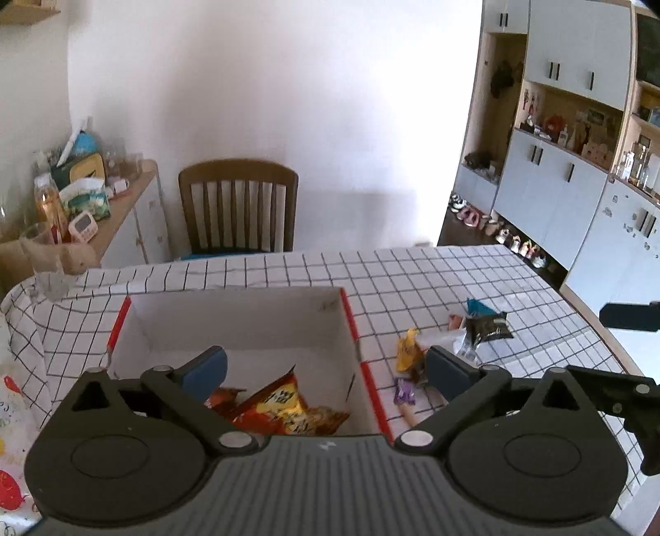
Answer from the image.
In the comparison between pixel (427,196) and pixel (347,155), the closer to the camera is pixel (347,155).
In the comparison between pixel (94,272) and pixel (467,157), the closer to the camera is pixel (94,272).
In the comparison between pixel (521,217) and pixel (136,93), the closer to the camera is pixel (136,93).
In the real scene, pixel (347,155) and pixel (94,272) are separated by 37 inches, point to point.
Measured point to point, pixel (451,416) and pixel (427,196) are 54 inches apart.
